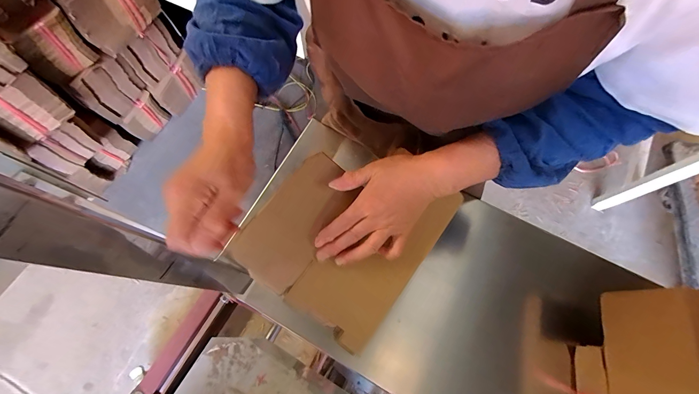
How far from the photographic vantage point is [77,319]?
106.6 cm

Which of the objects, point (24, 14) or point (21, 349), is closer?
point (24, 14)

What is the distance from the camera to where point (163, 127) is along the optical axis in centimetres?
135.5

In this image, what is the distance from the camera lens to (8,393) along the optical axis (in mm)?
1057

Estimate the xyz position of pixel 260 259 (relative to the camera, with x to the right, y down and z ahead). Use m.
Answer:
(-0.107, 0.076, 0.372)

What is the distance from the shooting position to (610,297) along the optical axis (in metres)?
0.47

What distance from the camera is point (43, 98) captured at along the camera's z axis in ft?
2.72

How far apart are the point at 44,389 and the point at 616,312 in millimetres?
1583

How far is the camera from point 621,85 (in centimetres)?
26.1

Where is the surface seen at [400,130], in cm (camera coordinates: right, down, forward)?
(7.4, -9.5, 44.5)

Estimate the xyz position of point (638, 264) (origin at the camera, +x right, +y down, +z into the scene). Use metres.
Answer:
(1.242, 0.290, 1.324)

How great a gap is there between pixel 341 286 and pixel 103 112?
116.9cm

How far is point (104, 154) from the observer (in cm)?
116.7

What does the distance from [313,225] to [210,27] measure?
245 mm

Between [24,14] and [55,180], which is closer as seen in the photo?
[55,180]

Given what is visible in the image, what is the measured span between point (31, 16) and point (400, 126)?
3.124ft

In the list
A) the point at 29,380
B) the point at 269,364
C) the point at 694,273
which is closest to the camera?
the point at 269,364

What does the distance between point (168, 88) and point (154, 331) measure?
932 mm

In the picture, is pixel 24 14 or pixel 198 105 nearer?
pixel 24 14

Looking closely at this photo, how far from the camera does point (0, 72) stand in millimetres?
708

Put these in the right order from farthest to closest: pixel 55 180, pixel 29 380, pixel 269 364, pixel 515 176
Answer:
pixel 29 380, pixel 269 364, pixel 55 180, pixel 515 176

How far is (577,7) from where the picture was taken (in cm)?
18.1

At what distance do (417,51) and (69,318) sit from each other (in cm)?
141.0
